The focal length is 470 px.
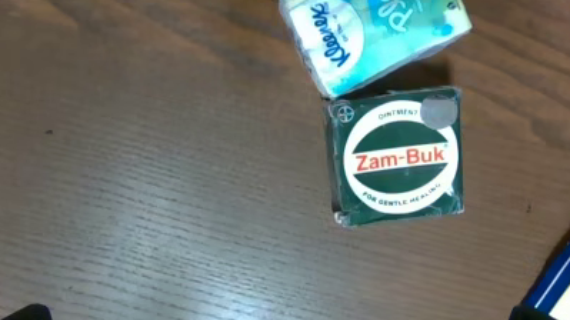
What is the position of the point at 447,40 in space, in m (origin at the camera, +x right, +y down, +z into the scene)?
(0.073, -0.054, 0.212)

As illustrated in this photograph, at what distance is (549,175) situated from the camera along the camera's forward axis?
25.6 cm

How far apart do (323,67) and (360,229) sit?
95 mm

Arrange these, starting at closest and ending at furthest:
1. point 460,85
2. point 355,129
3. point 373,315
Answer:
point 355,129, point 460,85, point 373,315

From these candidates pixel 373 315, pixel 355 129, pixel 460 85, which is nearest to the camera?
pixel 355 129

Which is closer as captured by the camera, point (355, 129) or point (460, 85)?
point (355, 129)

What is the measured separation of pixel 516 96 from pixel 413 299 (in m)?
0.125

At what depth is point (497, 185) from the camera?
256 mm

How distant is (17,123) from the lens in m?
0.235

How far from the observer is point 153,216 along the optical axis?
248mm

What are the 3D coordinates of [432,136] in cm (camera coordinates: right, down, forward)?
(7.0, -1.1, 22.4)

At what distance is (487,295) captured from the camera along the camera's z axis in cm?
26.7

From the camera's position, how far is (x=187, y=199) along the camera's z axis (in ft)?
0.811

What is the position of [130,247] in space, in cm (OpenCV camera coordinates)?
(-8.4, 4.8, 25.0)

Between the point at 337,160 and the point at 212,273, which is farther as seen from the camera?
the point at 212,273

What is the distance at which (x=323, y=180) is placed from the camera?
250 mm

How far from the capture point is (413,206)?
0.229 metres

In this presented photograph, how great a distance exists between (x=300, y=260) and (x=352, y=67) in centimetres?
11.0

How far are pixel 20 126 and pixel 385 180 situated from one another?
187 millimetres

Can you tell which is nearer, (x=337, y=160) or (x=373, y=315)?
(x=337, y=160)

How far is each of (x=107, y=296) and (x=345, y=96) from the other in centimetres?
16.9

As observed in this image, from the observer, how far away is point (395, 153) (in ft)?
0.738

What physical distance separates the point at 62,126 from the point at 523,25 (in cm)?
24.3
